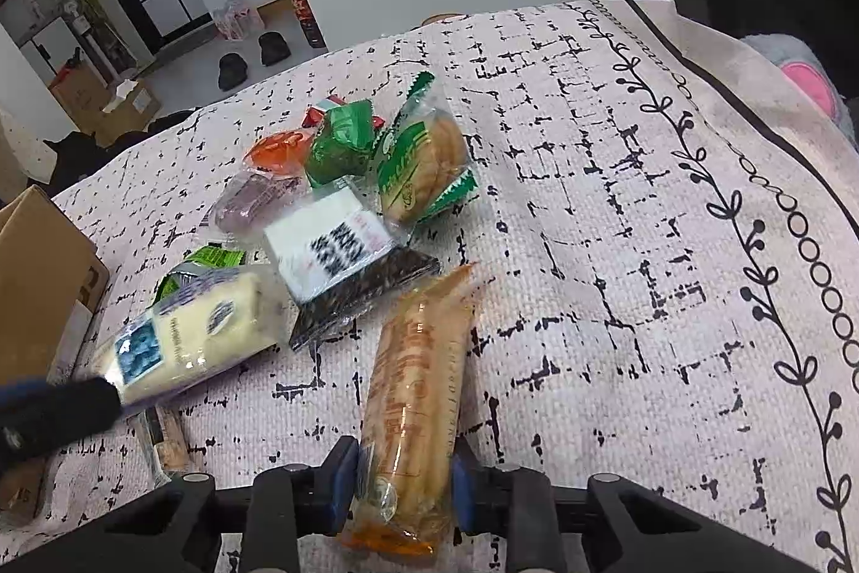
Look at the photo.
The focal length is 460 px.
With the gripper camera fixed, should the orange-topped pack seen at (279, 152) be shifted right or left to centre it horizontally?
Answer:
Right
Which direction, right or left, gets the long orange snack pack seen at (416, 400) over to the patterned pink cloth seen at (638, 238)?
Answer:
Right
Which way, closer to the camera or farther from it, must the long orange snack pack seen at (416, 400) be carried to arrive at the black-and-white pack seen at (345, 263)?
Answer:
Farther
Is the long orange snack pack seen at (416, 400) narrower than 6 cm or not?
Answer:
Yep
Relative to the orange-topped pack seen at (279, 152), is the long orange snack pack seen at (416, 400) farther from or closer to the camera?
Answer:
Closer
